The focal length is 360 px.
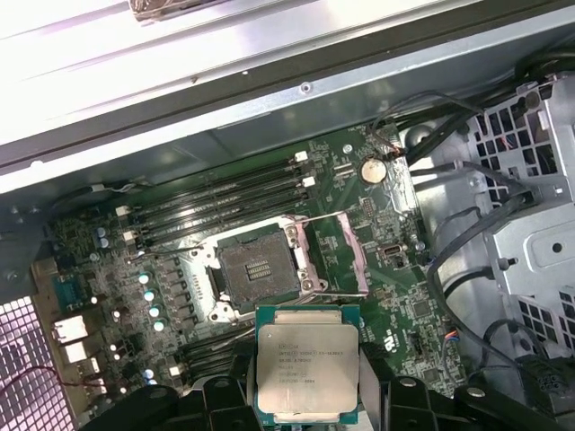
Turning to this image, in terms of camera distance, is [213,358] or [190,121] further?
[213,358]

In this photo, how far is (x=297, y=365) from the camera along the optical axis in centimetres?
14.6

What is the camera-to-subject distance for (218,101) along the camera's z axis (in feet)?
0.476

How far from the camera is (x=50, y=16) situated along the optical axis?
0.321 meters

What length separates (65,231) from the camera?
29.8 centimetres

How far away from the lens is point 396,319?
30.2 centimetres

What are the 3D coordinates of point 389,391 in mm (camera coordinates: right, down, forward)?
(30, 50, 103)

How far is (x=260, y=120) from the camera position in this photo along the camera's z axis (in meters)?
0.196

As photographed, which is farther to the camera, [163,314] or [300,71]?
[163,314]

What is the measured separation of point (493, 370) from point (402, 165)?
0.196 meters

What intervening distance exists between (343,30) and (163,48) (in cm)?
16.4

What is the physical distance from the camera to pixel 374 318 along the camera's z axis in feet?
0.990

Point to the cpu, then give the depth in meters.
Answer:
(307, 362), 0.146 meters

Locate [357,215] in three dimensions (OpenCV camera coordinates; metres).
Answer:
(0.058, -0.004, 0.299)

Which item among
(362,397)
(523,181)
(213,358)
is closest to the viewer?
(362,397)

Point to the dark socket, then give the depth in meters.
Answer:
(256, 270), 0.297 meters

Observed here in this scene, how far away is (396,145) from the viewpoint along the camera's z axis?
29.1 cm

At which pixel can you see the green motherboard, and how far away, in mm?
[409,297], 301 mm

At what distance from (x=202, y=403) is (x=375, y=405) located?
5.6 cm

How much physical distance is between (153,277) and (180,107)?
7.65 inches
